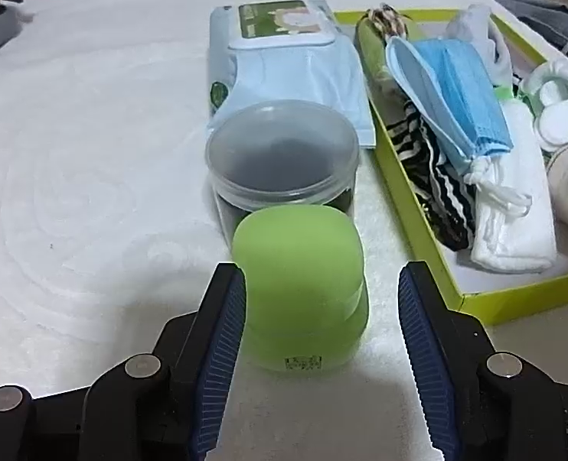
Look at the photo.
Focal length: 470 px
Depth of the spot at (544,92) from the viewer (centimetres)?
Around 24.0 centimeters.
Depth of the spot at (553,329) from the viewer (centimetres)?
Around 19.8 centimeters.
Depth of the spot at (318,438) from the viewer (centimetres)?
Around 17.8 centimeters.
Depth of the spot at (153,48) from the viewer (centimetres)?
Around 39.7 centimeters.
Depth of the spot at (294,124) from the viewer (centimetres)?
Around 21.8 centimeters.
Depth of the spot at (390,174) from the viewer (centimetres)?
Around 24.7 centimeters.
